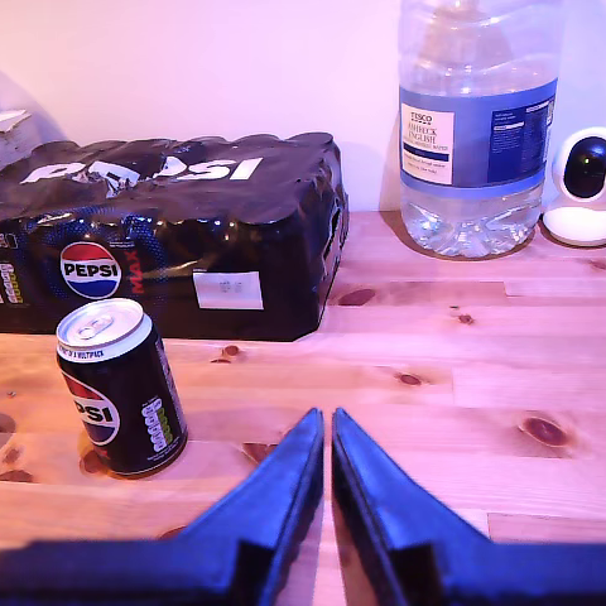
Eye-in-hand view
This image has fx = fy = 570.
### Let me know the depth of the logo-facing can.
About 36.0 centimetres

